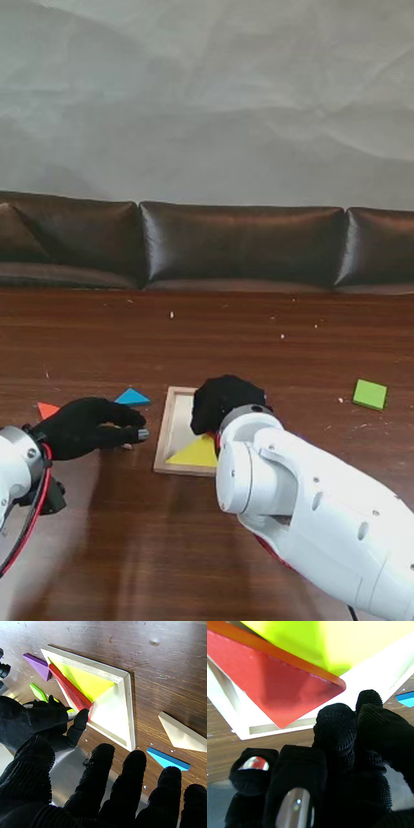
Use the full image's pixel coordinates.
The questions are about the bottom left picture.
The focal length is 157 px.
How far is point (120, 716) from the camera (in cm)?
24.4
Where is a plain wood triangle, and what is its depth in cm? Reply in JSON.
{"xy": [185, 735], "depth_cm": 17.2}
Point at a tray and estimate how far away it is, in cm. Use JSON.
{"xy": [127, 707], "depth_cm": 20.5}
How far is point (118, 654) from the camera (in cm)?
16.3
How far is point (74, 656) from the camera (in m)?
0.21
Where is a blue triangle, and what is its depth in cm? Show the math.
Location: (167, 760)
Endpoints: (147, 753), (187, 770)
Size in pixels = √((187 − 147)² + (770 − 753)²) = 43 px
True size ≈ 6.7 cm
Distance from the camera = focal length × true size / size in pixels = 157 × 6.7 / 43 = 24.5 cm
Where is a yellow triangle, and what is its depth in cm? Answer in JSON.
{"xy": [87, 681], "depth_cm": 22.6}
